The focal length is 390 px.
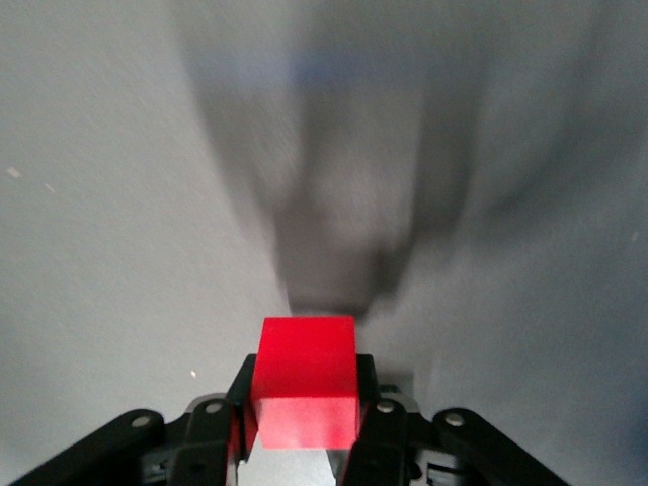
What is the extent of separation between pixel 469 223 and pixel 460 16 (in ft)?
0.21

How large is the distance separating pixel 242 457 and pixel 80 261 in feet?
0.35

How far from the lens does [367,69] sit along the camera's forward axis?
0.360 ft

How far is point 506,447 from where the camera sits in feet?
0.32

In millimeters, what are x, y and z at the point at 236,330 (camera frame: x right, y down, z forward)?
(-43, 41, 185)

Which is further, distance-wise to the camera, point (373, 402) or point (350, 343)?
point (350, 343)

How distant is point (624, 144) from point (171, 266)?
0.17 m

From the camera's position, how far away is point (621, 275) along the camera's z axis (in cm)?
14.3

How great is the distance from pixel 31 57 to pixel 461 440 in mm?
163

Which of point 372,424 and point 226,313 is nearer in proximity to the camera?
point 372,424

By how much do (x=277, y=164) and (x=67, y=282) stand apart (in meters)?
0.12

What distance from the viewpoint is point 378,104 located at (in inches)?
4.53

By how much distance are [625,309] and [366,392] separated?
10.9 centimetres

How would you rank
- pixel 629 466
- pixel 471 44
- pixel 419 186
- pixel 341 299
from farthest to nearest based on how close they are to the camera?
pixel 629 466
pixel 341 299
pixel 419 186
pixel 471 44

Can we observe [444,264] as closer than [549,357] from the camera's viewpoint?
Yes

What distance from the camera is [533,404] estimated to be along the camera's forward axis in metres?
0.20

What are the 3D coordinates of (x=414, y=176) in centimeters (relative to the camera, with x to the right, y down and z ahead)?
(2.9, -2.2, 12.8)

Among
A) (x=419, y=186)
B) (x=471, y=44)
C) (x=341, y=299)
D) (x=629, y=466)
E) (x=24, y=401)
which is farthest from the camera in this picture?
(x=24, y=401)

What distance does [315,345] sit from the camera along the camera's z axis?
0.14 meters

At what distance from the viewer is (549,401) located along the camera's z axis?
19.4cm

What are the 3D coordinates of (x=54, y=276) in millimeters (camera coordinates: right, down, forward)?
(-123, 15, 175)

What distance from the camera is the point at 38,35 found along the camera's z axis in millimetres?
113

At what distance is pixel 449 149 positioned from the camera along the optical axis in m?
0.12
